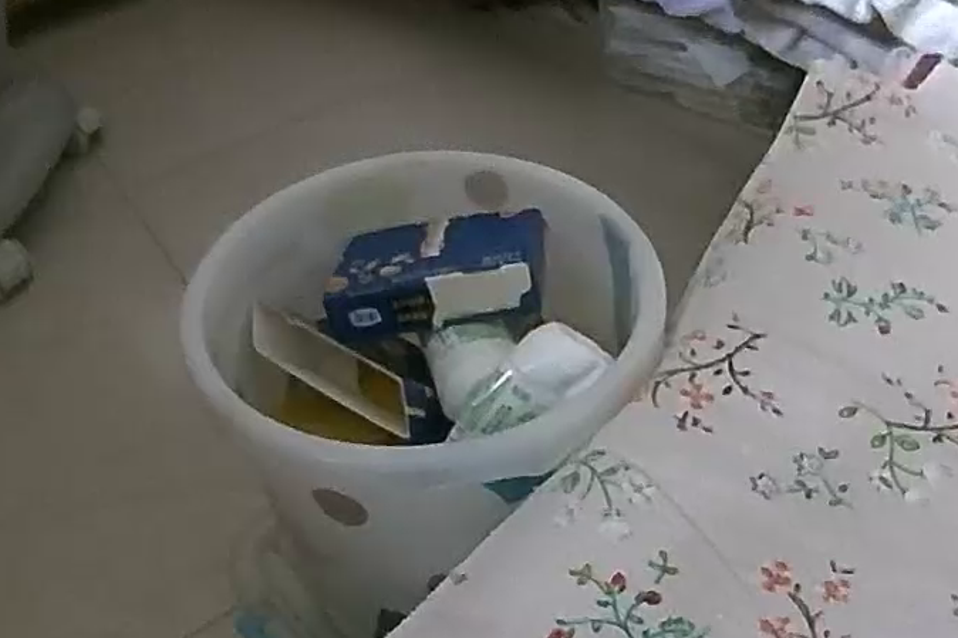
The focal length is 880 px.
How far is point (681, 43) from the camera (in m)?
0.969
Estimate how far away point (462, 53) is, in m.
1.116
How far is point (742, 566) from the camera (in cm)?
23.3
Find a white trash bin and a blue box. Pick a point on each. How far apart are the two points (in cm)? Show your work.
White trash bin: pixel (380, 523), depth ≈ 28.1 cm
Blue box: pixel (402, 280), depth ≈ 33.0 cm
Offset across the image ≈ 8.9 cm
Depth offset = 33.0 − 28.1 = 4.9 cm
Distance = √(offset across the image² + depth offset²) = √(8.9² + 4.9²) = 10.2 cm
